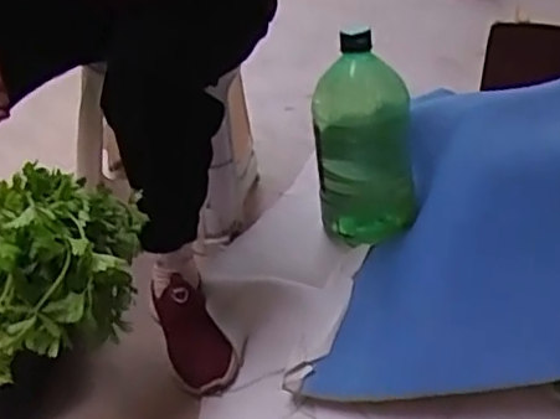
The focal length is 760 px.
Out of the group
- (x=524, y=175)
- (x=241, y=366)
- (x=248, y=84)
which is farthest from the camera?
(x=248, y=84)

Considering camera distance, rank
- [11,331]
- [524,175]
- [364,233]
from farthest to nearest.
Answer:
[364,233] → [524,175] → [11,331]

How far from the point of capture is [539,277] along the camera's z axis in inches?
53.95

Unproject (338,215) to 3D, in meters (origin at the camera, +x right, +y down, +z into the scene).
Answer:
(0.101, 0.010, 1.316)

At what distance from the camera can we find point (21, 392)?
0.88 metres

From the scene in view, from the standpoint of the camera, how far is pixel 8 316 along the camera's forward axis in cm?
76.6

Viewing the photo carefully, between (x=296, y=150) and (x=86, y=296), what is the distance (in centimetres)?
88.5

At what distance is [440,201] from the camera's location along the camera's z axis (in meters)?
1.30

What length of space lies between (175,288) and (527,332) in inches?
29.10

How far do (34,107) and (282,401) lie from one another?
1.19 m

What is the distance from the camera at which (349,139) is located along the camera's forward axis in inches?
49.20

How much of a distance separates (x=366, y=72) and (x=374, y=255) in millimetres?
354

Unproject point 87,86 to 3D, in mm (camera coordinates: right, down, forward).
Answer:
(-325, -208, 1276)

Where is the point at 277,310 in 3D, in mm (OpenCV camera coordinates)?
(-4, 147, 1105)

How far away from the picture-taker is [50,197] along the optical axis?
0.82 metres

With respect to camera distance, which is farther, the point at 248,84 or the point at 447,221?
the point at 248,84

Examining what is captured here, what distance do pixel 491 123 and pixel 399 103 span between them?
5.91 inches

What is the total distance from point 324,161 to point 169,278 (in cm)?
36.8

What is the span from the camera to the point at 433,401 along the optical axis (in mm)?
926

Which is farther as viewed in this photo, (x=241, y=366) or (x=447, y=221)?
(x=447, y=221)

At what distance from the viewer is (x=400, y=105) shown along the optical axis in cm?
124.6

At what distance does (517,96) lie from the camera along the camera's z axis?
131.8 centimetres
